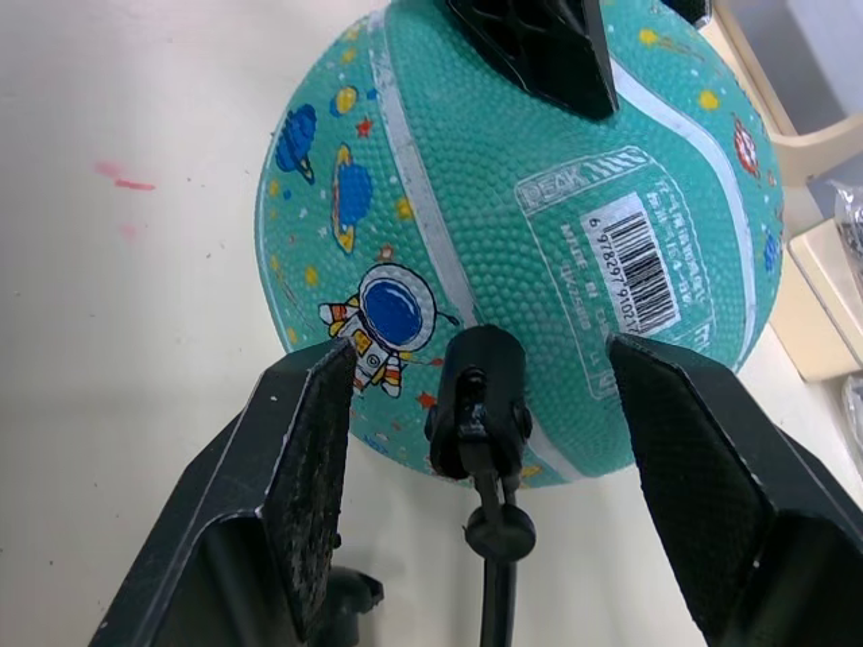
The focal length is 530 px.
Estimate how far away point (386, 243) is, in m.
0.12
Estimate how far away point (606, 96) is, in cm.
11.1
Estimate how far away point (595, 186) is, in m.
0.11
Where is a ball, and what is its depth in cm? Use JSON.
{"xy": [436, 202], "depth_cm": 11.0}
